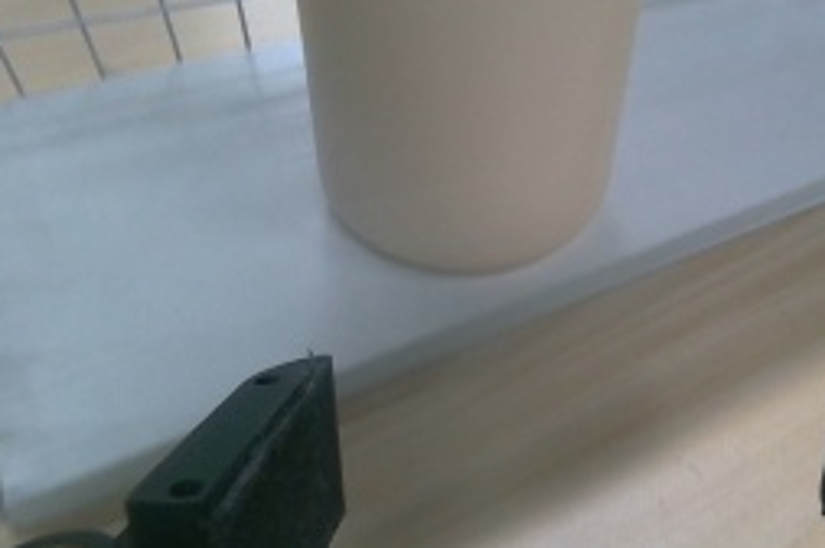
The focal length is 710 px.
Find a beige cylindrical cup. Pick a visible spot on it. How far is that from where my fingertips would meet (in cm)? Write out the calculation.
Where the fingertips would meet: pixel (572, 403), depth ≈ 11.4 cm
Beige cylindrical cup: pixel (467, 53), depth ≈ 14.9 cm
Forward = object depth − fingertip depth = 14.9 − 11.4 = 3.5 cm
Right of the fingertips ≈ -1.9 cm
Down from the fingertips ≈ -7.1 cm
Distance = √(forward² + right² + down²) = √(3.5² + (-1.9)² + (-7.1)²) = 8.1 cm
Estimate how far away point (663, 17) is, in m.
0.297
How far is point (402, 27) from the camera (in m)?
0.145
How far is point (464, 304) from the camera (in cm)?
19.2
